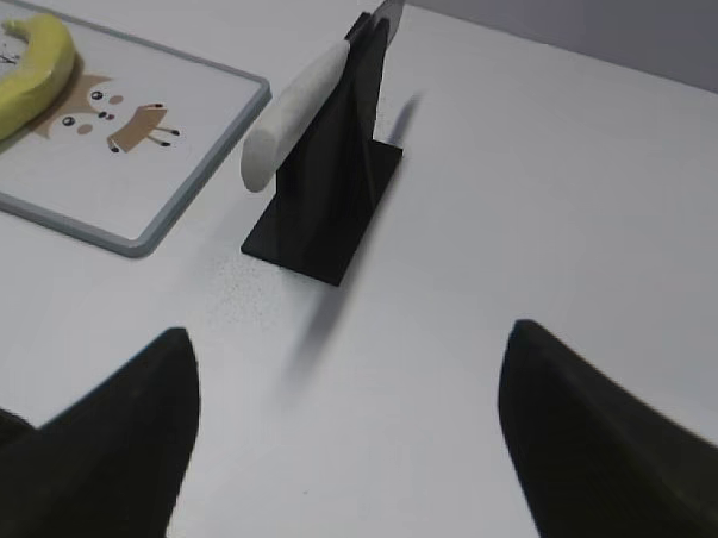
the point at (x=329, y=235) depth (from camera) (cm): 43.4
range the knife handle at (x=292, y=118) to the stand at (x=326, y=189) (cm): 10.3
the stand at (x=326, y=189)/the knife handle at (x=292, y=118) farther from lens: stand
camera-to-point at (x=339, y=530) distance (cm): 32.1
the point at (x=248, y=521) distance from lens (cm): 32.0
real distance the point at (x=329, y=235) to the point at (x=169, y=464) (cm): 33.5
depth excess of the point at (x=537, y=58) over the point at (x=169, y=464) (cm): 49.0
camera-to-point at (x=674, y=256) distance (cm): 45.5
